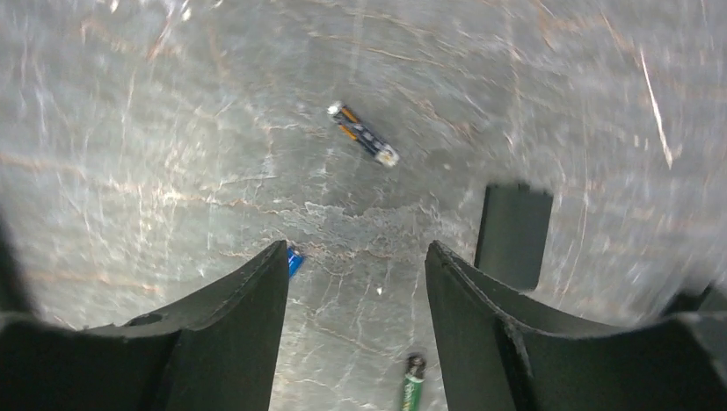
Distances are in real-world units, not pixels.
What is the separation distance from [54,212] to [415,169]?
0.176 metres

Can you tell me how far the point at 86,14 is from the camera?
170mm

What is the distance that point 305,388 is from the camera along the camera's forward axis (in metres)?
0.206

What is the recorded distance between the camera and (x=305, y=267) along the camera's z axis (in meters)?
0.198

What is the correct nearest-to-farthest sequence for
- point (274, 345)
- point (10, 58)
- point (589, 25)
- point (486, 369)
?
point (486, 369), point (274, 345), point (10, 58), point (589, 25)

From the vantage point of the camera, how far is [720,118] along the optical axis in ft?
0.739

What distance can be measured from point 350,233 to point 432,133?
68mm

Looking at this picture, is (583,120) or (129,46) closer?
(129,46)

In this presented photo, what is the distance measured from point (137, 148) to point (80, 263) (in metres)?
0.063

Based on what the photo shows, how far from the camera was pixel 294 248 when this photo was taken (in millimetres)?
196

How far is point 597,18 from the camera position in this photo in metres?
0.207

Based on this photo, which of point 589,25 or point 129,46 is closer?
point 129,46

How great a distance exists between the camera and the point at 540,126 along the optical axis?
0.209 metres

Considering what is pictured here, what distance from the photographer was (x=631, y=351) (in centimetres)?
4.2

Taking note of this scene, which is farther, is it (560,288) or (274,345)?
(560,288)

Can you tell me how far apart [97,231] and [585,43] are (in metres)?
0.271

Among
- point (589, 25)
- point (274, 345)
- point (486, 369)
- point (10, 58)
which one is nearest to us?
point (486, 369)

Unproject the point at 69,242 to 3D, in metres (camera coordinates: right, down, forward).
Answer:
(-0.141, 0.018, 0.179)

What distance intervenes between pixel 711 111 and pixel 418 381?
23.3 cm

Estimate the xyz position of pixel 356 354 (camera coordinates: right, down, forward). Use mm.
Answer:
(-4, 82, 208)

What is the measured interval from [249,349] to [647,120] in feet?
0.801

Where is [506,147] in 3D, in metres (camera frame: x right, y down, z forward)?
(0.078, -0.031, 0.207)

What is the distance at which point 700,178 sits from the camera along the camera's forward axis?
0.228 m
